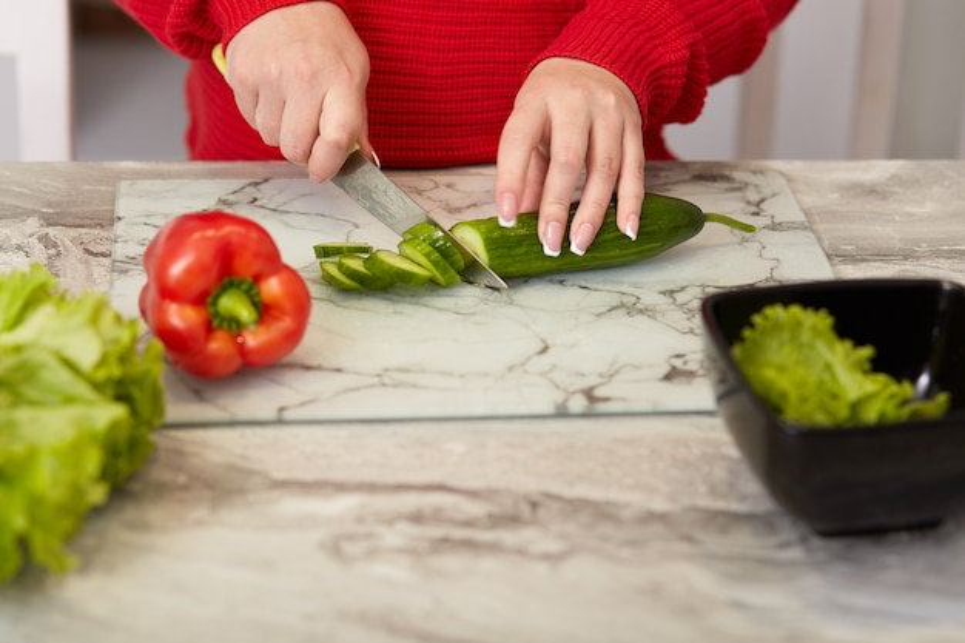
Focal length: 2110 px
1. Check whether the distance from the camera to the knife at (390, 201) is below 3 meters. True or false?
true
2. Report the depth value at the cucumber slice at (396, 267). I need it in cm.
121.3 centimeters
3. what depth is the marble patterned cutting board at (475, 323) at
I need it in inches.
47.1 inches
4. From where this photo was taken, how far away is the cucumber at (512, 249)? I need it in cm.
124.2 centimeters
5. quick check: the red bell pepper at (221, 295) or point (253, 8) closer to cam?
the red bell pepper at (221, 295)
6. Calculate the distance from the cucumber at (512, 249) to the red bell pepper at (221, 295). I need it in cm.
20.6 centimeters
